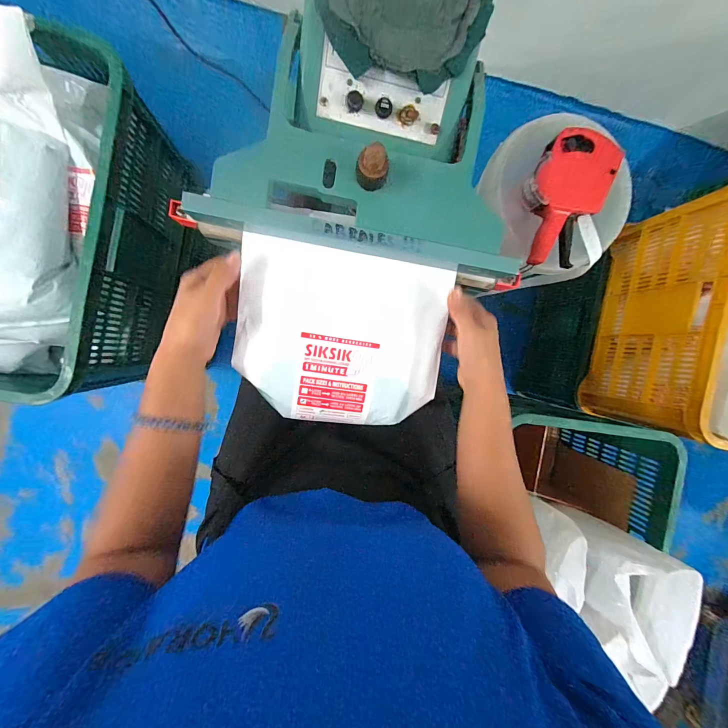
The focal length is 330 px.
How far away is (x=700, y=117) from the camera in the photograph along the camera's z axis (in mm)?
1007

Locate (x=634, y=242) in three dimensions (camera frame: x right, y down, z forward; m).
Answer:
(0.637, -0.285, 0.773)

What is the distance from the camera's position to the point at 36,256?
17.92 inches

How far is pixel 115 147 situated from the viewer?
46.2cm

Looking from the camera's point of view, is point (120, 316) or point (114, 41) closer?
point (120, 316)

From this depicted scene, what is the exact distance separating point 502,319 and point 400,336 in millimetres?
835

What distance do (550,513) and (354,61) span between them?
0.65 m

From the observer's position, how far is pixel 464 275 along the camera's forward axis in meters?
0.41

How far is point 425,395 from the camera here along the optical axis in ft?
1.39

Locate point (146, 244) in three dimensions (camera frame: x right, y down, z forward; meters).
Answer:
(-0.392, -0.215, 0.594)

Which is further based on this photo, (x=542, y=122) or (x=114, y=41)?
(x=114, y=41)

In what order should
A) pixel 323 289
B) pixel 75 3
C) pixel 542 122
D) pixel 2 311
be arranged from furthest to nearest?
pixel 75 3 > pixel 542 122 > pixel 2 311 > pixel 323 289

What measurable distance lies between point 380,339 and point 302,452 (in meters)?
0.18

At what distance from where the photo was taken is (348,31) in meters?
0.30

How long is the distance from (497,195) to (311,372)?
45.8 centimetres

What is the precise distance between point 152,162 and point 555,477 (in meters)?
1.13

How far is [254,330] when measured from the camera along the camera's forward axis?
0.38m

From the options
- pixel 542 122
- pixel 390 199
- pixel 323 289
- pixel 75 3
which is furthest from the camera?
pixel 75 3

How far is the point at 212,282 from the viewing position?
33.2cm

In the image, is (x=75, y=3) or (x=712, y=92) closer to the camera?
(x=75, y=3)

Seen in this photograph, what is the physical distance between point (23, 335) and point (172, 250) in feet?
0.97

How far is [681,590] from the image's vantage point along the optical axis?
0.52 metres

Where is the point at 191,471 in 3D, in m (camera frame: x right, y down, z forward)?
(-0.183, 0.115, 0.350)
